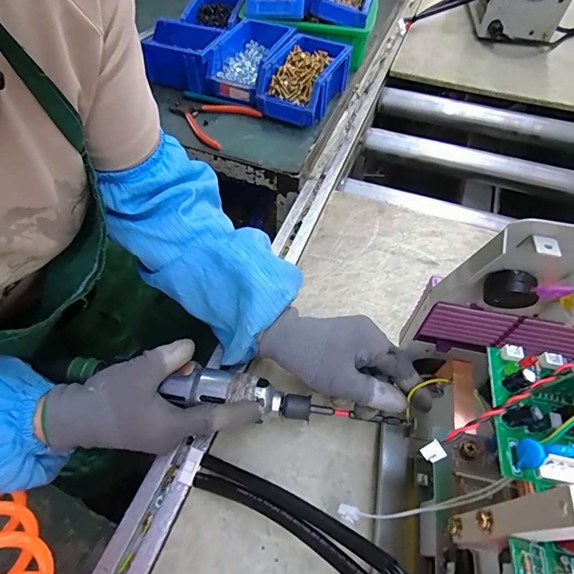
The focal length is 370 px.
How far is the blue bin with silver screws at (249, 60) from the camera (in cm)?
64.5
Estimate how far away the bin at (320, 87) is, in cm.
61.8
